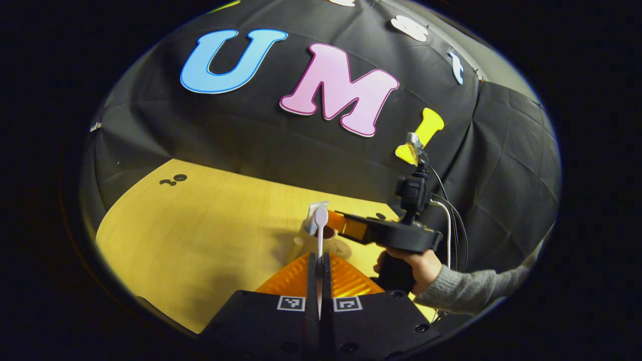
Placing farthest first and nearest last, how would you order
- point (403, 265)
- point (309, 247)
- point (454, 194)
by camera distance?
point (454, 194) → point (309, 247) → point (403, 265)

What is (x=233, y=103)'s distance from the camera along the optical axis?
0.38 metres

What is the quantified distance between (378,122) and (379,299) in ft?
1.95

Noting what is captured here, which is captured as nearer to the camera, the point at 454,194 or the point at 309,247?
the point at 309,247

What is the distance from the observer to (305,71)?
0.37 m

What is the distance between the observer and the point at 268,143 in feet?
1.64

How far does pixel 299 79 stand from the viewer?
1.262 feet

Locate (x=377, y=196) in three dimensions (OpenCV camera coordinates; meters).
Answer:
(0.277, 0.064, 0.754)

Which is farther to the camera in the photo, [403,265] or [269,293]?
[403,265]

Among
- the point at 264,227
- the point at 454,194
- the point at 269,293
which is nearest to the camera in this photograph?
the point at 269,293

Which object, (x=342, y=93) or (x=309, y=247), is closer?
(x=309, y=247)

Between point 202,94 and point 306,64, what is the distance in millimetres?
337

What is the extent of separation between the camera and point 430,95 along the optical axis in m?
0.47

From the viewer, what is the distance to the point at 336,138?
1.752 ft

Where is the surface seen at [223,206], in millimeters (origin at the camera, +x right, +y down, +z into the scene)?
(-276, 69, 392)

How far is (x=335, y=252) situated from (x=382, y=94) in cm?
60.3

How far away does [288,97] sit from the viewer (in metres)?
0.41

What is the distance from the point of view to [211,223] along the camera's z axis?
320 millimetres

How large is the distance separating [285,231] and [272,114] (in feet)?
1.29

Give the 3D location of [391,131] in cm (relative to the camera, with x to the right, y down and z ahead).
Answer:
(27.6, -23.6, 55.6)

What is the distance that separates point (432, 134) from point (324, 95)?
1.753 feet

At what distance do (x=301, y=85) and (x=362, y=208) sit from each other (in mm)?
583

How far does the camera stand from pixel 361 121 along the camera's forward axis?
0.51 meters
